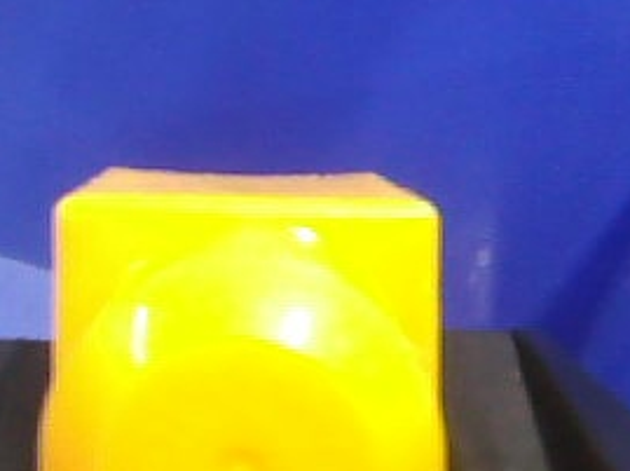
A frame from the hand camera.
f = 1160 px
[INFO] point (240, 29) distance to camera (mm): 337
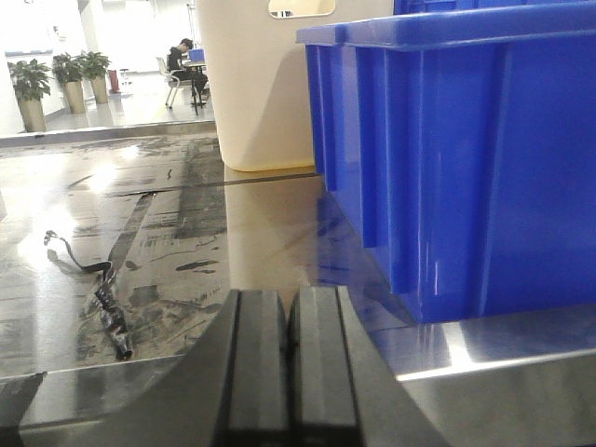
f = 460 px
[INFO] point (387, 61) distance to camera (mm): 241
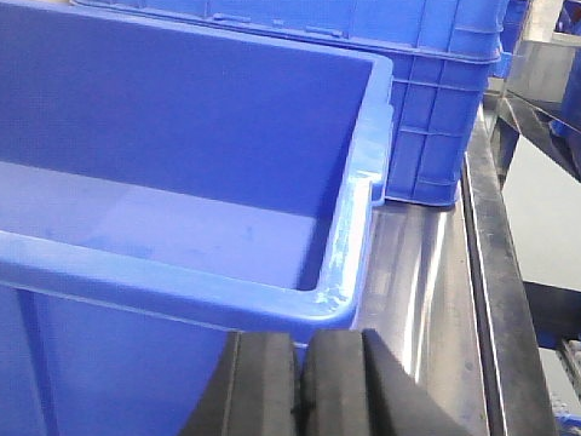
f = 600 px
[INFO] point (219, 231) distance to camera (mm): 565
